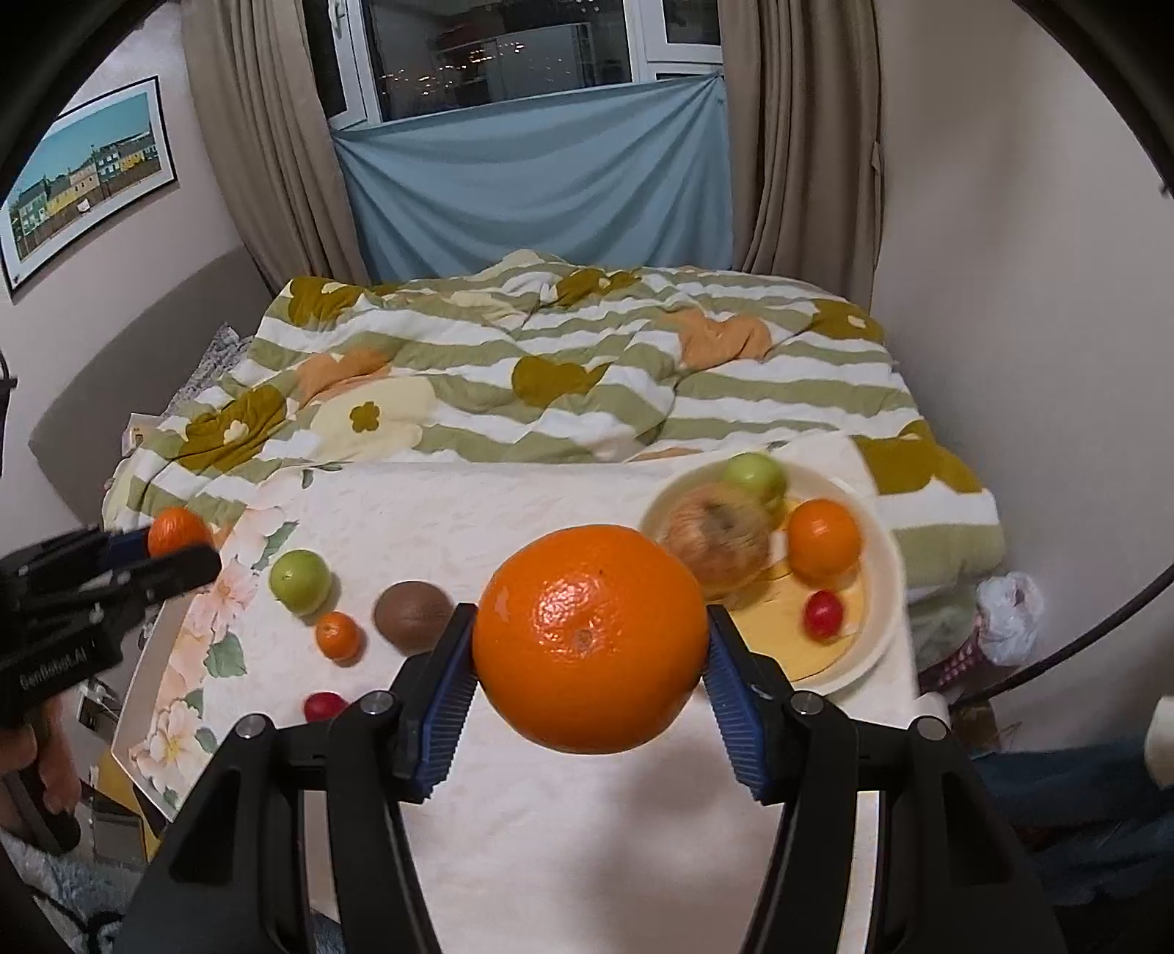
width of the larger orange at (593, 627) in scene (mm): 54
